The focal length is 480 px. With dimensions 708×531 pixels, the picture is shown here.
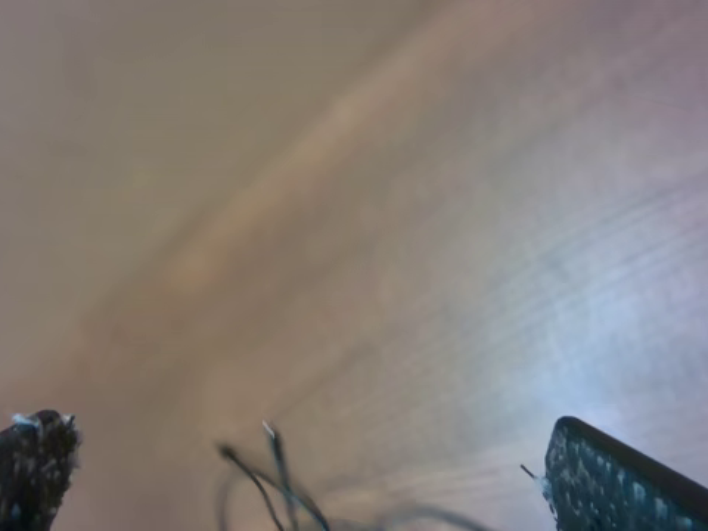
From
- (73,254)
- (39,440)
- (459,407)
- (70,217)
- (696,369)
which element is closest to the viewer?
(39,440)

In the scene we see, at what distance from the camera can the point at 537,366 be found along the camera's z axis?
0.360m

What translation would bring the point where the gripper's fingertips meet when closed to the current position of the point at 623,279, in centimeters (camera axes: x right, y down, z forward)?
(19.0, -2.5, 24.4)

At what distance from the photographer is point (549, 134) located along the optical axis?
0.378 meters

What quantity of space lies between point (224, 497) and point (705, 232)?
1.644 ft

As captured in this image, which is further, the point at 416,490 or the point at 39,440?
the point at 416,490

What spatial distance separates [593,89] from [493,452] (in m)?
0.281

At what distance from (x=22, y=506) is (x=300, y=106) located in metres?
0.492

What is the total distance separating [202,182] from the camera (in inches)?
22.43

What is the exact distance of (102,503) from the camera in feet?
2.139

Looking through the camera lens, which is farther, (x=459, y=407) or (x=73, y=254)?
(x=73, y=254)

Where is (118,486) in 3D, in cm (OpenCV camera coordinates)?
(-32.4, 30.4, 63.4)

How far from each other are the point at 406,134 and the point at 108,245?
1.388ft

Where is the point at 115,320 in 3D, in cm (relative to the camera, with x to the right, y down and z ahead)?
(-36.1, 8.4, 69.8)

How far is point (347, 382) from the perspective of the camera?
0.450 meters

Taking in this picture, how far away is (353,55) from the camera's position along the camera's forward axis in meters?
0.479

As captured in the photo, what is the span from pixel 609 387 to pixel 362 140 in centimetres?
30.1

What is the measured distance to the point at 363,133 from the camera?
0.481 m

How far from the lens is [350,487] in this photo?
43.3cm

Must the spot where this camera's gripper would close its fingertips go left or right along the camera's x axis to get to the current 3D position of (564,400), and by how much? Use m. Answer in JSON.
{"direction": "right", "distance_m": 0.155}

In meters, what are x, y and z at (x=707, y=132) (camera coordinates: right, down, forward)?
(0.227, -0.086, 0.324)

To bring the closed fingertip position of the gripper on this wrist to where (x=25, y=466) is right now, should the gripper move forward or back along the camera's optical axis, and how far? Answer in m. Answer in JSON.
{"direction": "back", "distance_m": 0.022}

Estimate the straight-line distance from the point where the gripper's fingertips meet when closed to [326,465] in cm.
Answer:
38.8

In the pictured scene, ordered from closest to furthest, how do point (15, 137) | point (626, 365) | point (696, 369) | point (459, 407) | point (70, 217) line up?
point (696, 369), point (626, 365), point (459, 407), point (15, 137), point (70, 217)

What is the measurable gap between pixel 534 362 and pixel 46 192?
1.669ft

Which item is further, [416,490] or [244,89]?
[244,89]

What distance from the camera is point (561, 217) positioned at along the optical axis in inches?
14.42
